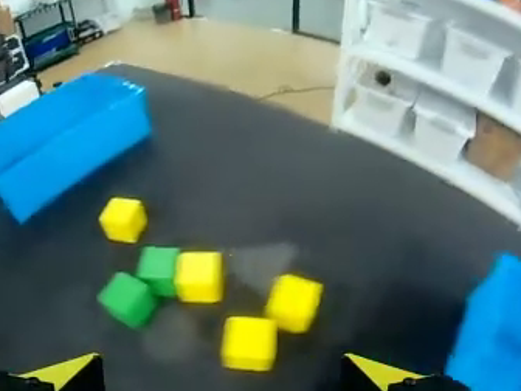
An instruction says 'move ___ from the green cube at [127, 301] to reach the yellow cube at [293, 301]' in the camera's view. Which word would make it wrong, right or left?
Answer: left
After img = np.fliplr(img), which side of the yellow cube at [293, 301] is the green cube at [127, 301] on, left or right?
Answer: right
